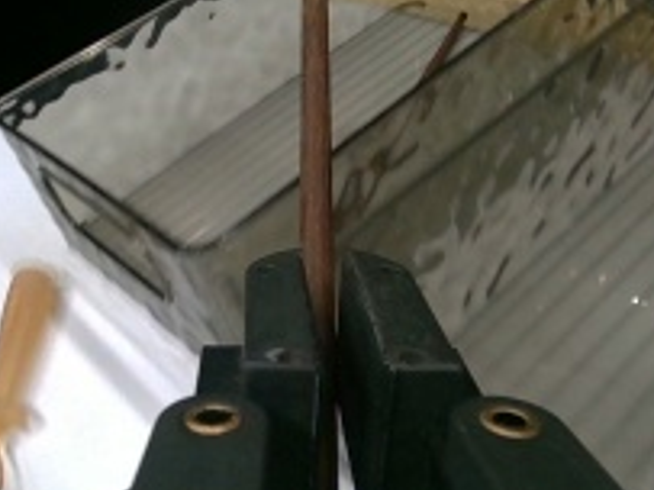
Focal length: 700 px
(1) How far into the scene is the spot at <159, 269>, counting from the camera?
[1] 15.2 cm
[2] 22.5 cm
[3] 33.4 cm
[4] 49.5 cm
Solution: [2] 22.5 cm
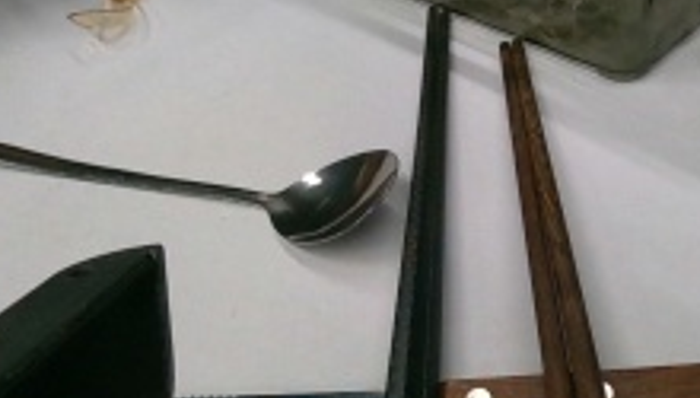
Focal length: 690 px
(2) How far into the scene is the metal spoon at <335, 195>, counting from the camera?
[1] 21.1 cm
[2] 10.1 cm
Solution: [1] 21.1 cm
